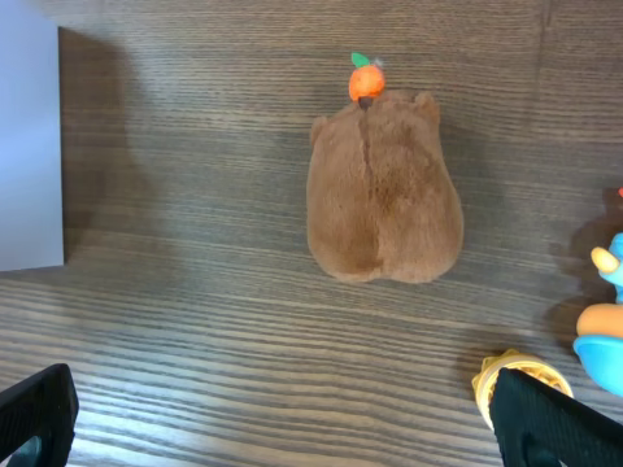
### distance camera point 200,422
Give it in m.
0.304

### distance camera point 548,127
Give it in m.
0.274

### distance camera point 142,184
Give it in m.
0.311

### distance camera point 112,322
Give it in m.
0.314

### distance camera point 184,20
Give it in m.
0.307

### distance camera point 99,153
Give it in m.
0.315

